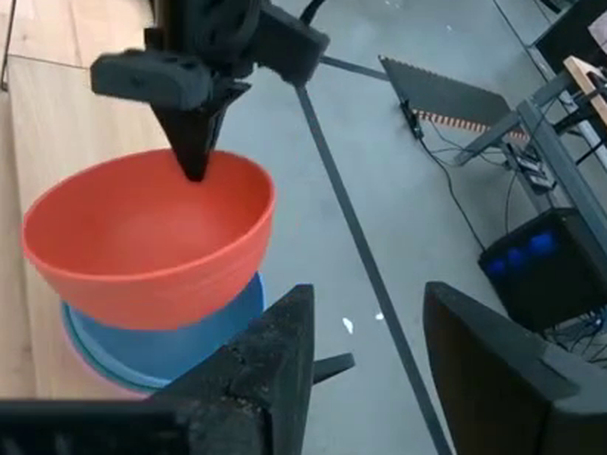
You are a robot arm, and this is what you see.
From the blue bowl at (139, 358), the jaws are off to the right as seen in the photo.
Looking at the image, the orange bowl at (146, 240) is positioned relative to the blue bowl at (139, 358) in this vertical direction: up.
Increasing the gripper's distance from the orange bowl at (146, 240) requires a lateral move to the right.
